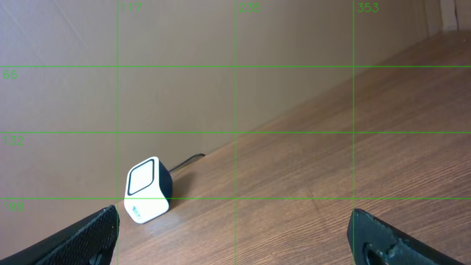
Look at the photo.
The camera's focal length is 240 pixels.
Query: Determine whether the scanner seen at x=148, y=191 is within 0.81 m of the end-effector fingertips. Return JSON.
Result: {"value": true}
